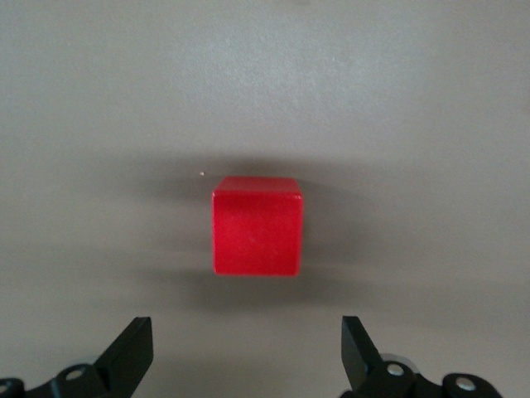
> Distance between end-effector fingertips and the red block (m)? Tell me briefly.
approx 0.059 metres
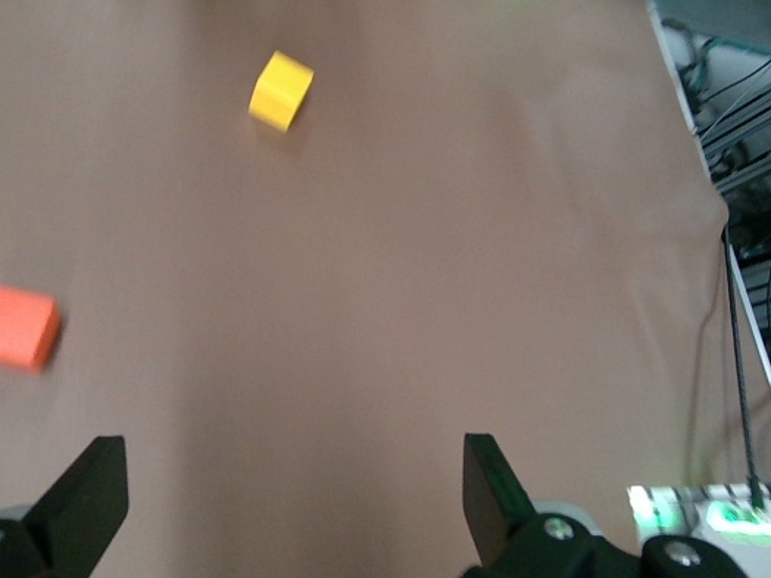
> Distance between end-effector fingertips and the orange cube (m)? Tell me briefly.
approx 0.372 metres
